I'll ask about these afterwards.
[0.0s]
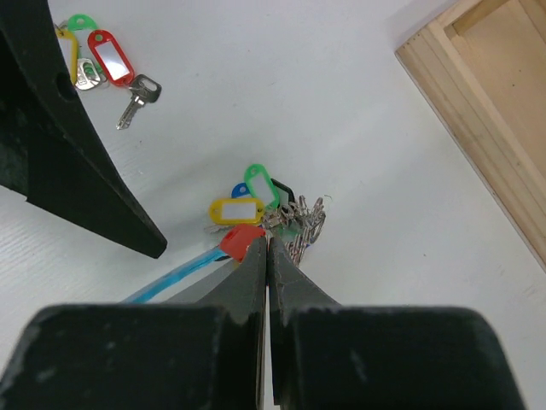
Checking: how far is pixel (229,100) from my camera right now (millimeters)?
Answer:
Depth: 308 millimeters.
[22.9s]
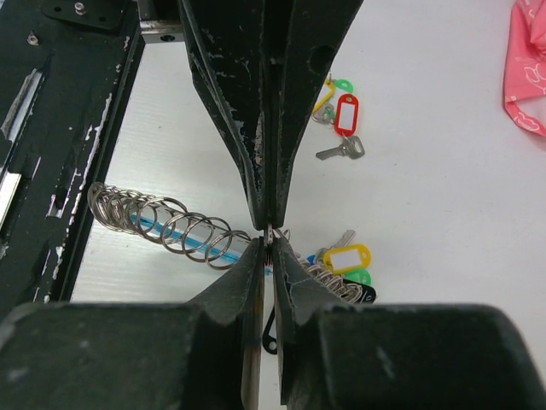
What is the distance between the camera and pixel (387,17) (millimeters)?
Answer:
About 410 millimeters from the camera.
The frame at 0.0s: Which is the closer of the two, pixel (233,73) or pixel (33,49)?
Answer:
Looks like pixel (33,49).
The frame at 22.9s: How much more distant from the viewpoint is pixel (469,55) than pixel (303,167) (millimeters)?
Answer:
I'd say 98 millimeters.
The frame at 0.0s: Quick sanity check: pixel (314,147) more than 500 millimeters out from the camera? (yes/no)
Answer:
no
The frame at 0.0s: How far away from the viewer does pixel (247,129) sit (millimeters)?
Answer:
309 millimeters, roughly.
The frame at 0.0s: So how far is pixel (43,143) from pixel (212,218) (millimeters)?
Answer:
Just about 180 millimeters.
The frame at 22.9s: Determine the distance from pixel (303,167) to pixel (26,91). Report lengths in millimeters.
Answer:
253 millimeters
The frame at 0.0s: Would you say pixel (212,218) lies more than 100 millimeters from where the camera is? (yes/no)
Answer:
yes
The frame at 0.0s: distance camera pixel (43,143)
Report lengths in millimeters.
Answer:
Depth: 108 millimeters.
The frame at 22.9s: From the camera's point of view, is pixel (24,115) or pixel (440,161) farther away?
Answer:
Looks like pixel (440,161).
